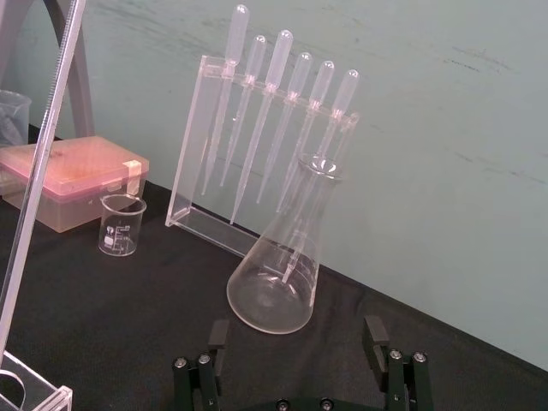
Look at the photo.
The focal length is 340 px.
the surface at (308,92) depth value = 613 millimeters
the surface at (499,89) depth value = 514 millimeters
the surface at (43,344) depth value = 225 millimeters
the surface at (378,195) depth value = 626 millimeters
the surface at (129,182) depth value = 379 millimeters
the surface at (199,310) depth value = 295 millimeters
